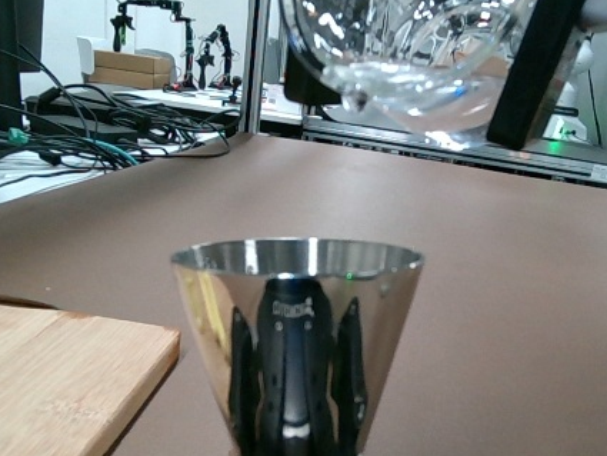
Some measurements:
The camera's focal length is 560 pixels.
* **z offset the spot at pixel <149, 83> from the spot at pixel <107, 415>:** 218.0 centimeters.
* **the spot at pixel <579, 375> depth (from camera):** 36.8 centimeters.
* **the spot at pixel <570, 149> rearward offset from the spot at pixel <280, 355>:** 190.3 centimeters.
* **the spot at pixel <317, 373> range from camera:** 9.8 centimeters.
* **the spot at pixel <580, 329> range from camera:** 44.4 centimeters.
